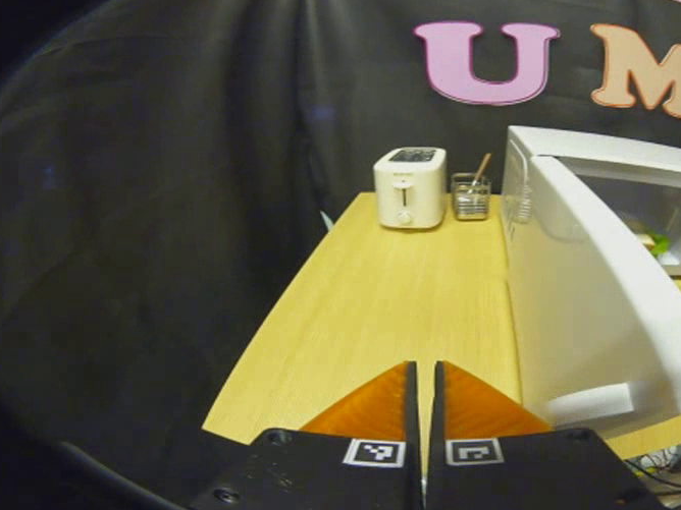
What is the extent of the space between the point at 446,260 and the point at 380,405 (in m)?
0.442

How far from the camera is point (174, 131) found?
42.0cm

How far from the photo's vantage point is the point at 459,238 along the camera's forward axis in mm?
562

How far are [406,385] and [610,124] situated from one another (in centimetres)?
78.9

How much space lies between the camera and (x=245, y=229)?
617 mm

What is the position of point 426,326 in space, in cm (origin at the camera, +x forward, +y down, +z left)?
(39.1, 10.3, -10.6)

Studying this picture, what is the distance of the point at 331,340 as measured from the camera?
399 mm

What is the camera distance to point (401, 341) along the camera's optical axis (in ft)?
1.238

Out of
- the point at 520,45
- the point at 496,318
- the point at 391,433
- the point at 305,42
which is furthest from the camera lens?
the point at 305,42

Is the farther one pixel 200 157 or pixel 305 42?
pixel 305 42

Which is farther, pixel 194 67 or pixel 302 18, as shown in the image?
pixel 302 18

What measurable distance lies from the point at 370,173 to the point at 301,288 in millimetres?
415

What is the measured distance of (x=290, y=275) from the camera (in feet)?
2.596

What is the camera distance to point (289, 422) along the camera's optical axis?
30.3 cm

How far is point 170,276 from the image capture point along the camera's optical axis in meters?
0.463

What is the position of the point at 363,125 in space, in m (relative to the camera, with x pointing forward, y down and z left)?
(0.708, -0.342, -0.040)

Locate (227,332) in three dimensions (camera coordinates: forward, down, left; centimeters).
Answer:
(58.6, 16.4, 22.3)

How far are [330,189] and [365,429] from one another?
784mm

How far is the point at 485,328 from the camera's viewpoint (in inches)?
14.50

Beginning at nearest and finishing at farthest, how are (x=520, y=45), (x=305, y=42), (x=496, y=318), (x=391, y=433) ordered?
(x=391, y=433)
(x=496, y=318)
(x=520, y=45)
(x=305, y=42)

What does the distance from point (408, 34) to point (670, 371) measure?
30.62 inches

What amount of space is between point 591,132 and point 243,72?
0.758m

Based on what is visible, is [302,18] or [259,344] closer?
[259,344]
